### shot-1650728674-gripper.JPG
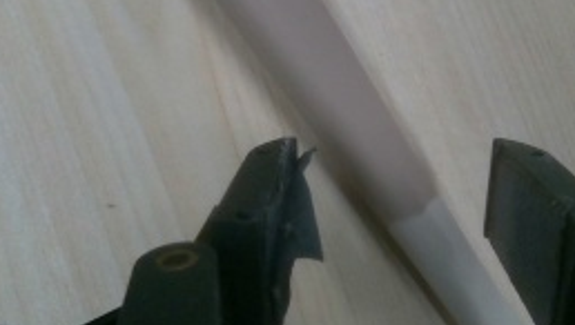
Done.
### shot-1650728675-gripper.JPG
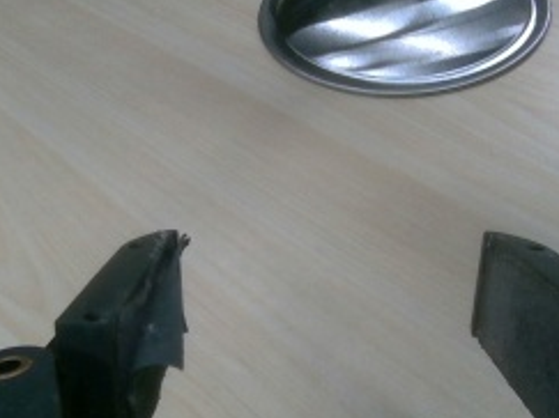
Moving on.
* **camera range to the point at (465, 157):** 198 mm
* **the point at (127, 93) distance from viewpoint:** 251 mm
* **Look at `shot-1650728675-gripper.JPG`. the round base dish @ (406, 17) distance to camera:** 248 mm
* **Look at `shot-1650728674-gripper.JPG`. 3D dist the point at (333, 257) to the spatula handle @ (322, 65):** 50 mm
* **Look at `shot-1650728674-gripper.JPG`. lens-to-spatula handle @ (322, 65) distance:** 125 mm
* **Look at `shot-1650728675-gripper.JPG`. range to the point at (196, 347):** 163 mm
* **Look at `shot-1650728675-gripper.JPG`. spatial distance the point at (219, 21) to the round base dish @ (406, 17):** 100 mm
